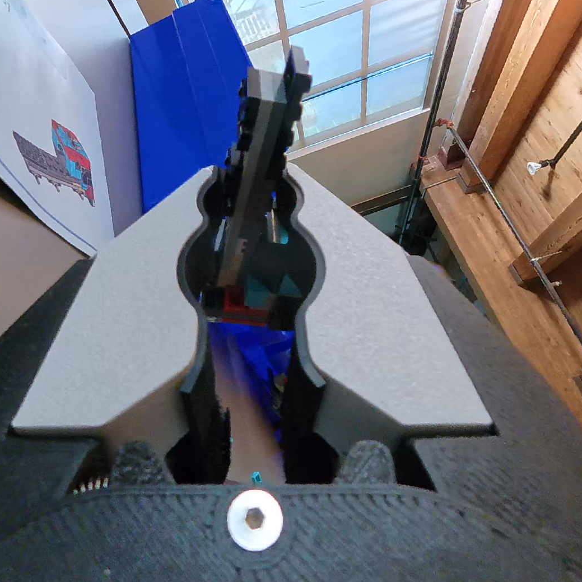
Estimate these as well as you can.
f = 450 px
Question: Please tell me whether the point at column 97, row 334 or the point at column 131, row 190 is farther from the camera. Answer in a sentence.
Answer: It's the point at column 131, row 190.

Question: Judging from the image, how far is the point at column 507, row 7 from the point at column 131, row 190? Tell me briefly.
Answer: 4273 millimeters

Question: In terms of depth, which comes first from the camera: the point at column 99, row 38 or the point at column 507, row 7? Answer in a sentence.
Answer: I'd say the point at column 99, row 38.

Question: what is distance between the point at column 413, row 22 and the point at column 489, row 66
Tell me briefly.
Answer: Approximately 939 millimeters.

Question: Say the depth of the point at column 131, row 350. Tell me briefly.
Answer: 75 millimeters from the camera.

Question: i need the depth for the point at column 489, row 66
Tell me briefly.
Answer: 4053 millimeters, roughly.

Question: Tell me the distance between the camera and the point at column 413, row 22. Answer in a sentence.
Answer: I'd say 3587 millimeters.

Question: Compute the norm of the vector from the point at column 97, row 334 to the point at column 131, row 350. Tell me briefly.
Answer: Somewhere around 8 millimeters.

